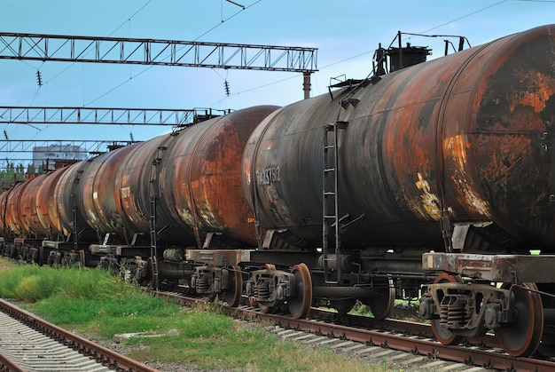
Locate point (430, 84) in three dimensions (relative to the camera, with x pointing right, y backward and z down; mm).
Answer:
(1915, -9516, -1266)

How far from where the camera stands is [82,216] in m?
24.8

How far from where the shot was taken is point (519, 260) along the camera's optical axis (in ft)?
25.9

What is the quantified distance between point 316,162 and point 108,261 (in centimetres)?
1194

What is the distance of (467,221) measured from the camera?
28.8 feet

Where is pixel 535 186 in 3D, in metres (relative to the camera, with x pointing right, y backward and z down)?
(2.77, -8.16, 0.01)

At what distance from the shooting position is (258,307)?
1548 cm

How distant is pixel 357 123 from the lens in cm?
1084

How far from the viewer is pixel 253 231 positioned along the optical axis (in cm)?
1527

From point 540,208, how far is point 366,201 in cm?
292

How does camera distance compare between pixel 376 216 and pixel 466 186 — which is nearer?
pixel 466 186

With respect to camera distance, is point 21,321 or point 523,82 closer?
point 523,82

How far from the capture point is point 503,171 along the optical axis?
8.16 m

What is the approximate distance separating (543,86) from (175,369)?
18.0 ft

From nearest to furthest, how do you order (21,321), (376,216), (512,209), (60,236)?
(512,209) → (376,216) → (21,321) → (60,236)

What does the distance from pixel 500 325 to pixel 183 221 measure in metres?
9.68

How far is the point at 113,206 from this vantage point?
21.4m

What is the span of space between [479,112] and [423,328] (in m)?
4.16

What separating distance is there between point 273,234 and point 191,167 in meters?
2.98

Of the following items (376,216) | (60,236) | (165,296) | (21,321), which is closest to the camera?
(376,216)

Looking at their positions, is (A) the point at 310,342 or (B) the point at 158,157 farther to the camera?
(B) the point at 158,157

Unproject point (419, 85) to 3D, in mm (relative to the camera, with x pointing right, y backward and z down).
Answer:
(1830, -9773, -1289)

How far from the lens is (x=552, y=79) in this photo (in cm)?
835
